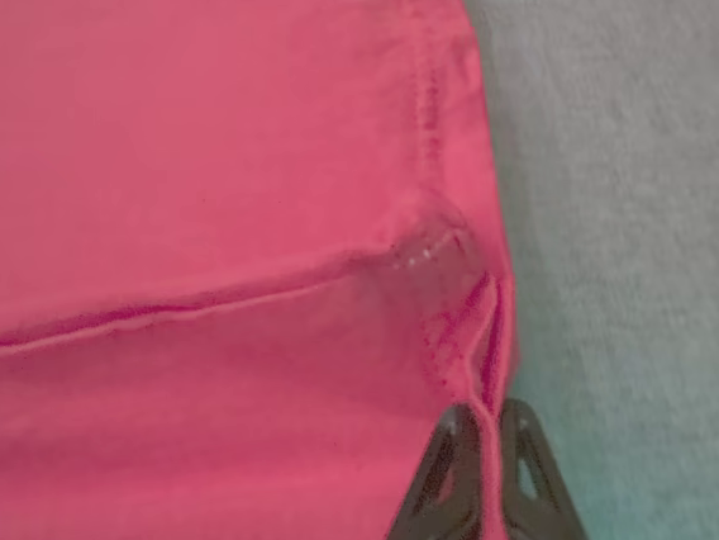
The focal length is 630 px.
Query: Pixel <641, 38> is how far from the camera?
Result: 18.7 centimeters
Query: How far away does pixel <548, 100> sit from the point where this was shot?
Result: 17.5 centimeters
Query: Estimate the camera's range to pixel <4, 145>.
Result: 18.2 centimeters
